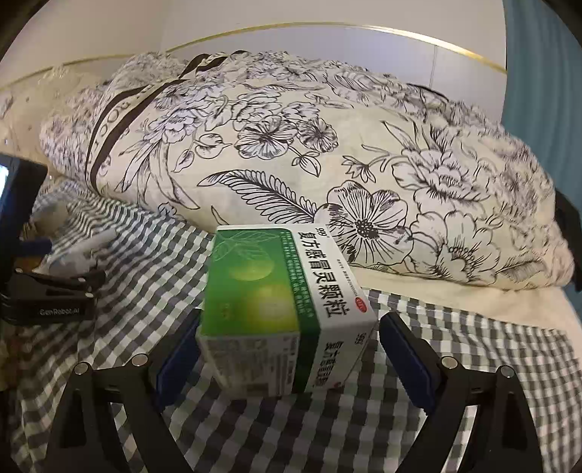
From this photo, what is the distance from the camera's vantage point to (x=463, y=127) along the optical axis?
10.90 inches

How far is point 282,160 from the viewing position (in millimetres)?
240

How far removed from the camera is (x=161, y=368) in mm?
63

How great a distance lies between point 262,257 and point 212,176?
0.526 ft

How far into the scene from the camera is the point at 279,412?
0.113m

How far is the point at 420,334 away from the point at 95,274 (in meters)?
0.284

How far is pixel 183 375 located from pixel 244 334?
32mm

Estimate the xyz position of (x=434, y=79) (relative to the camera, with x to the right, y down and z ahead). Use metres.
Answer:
(0.541, -0.610, 0.617)

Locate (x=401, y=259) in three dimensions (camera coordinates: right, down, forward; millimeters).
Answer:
(111, 23, 216)

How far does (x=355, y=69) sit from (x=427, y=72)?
0.461 metres

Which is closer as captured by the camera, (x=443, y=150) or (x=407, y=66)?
(x=443, y=150)

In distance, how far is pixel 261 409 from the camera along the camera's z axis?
113 mm

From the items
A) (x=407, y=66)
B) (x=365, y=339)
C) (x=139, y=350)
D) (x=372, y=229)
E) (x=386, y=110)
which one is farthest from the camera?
(x=407, y=66)

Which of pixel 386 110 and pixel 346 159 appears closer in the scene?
pixel 346 159

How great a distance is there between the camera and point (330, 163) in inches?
9.34

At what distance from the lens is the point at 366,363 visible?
0.142 m

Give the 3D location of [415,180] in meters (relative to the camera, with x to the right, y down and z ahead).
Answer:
(0.133, -0.062, 0.223)

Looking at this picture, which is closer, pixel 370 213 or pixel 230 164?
pixel 370 213

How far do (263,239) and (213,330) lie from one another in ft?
0.220

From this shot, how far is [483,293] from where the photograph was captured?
0.201 meters

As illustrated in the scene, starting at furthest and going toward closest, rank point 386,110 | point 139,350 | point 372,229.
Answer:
point 386,110 → point 372,229 → point 139,350

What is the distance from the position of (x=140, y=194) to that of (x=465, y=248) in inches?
15.99

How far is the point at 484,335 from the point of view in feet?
0.464
